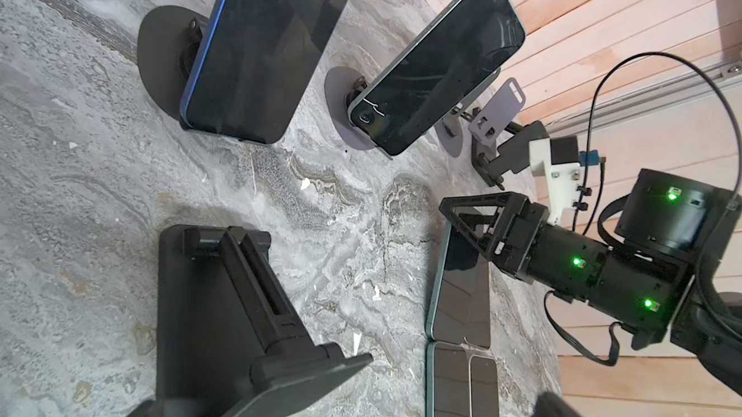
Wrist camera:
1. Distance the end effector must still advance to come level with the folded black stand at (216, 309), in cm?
10.9 cm.
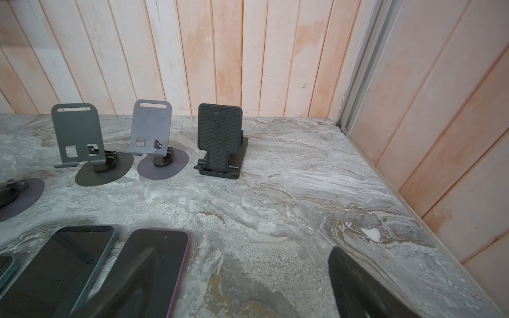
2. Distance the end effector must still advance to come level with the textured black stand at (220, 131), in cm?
20.1 cm.
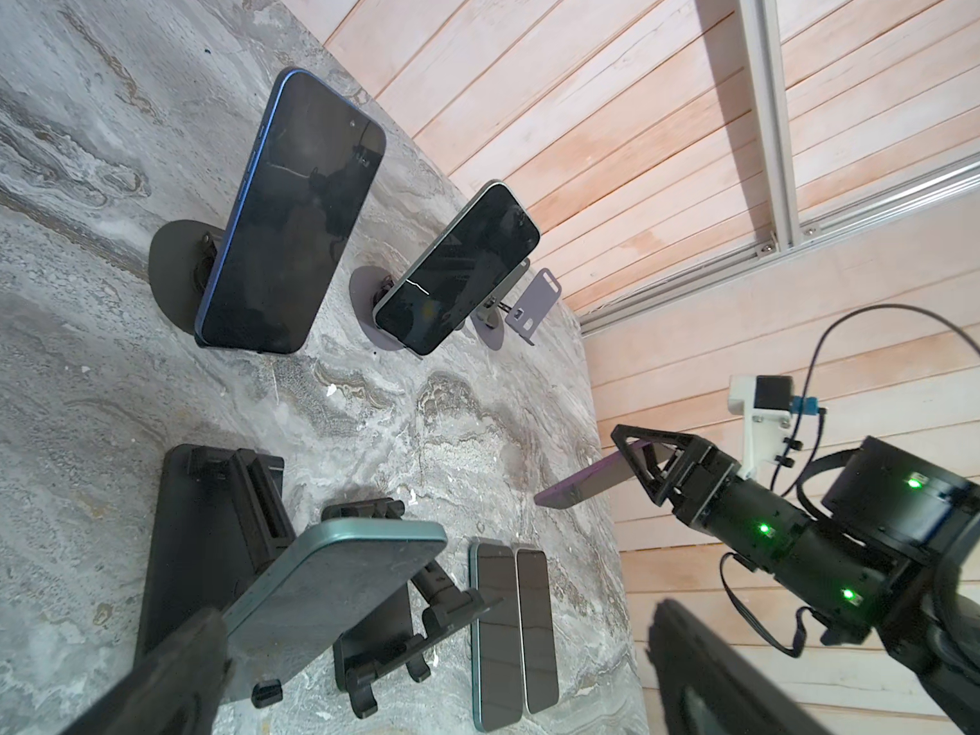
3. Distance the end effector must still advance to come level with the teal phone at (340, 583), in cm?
5.2 cm.
